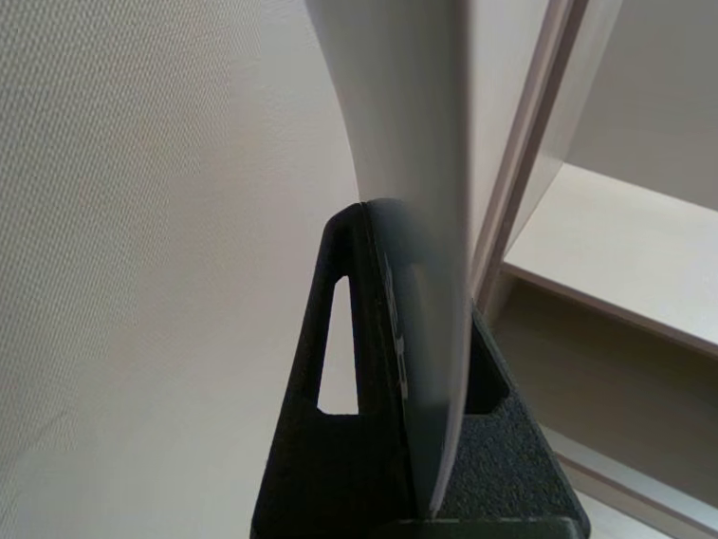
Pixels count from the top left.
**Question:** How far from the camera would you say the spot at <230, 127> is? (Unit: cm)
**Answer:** 19.7 centimetres

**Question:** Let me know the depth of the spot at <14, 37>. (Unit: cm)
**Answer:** 11.4 centimetres

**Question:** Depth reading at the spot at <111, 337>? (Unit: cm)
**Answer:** 17.8 centimetres

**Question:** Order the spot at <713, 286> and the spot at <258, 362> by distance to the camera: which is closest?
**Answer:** the spot at <258, 362>

